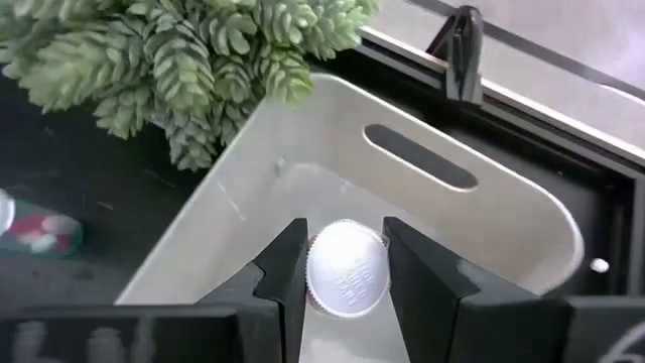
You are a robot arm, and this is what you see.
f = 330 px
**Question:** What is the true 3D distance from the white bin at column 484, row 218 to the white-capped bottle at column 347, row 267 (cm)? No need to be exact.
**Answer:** about 9 cm

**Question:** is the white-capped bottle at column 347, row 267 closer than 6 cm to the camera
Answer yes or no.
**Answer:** no

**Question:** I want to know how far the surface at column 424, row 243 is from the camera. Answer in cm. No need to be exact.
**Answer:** about 9 cm

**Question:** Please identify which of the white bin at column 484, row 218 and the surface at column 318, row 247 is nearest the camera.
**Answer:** the surface at column 318, row 247

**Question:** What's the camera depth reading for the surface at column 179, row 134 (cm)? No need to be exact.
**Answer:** about 13 cm

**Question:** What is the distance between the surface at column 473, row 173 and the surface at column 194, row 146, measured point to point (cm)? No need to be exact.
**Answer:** about 12 cm

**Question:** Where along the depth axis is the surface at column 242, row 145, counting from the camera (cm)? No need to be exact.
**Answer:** about 13 cm

